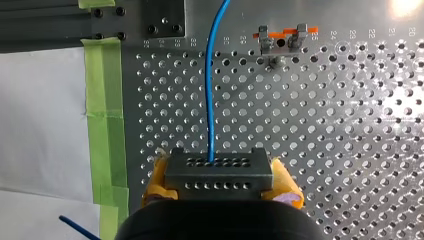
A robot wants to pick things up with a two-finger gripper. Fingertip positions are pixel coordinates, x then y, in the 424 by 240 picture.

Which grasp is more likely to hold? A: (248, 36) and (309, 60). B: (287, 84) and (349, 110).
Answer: A

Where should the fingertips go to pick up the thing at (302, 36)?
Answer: [[284, 62], [285, 17]]

